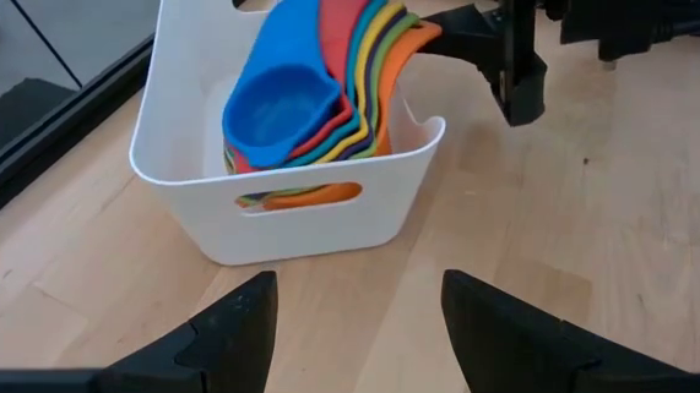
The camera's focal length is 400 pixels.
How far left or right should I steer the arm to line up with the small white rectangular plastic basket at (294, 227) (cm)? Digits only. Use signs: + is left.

2.3

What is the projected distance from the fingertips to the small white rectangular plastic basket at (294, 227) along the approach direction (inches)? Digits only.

3.5

